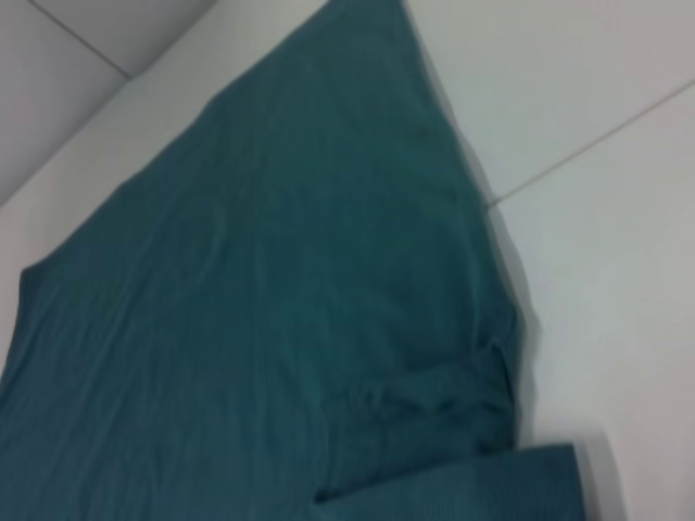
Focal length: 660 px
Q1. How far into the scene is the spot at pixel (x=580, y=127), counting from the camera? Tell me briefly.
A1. I'd say 31.6 centimetres.

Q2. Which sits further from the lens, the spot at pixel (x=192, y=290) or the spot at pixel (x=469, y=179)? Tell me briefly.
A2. The spot at pixel (x=192, y=290), it's more distant.

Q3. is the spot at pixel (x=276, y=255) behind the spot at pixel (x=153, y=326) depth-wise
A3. No.

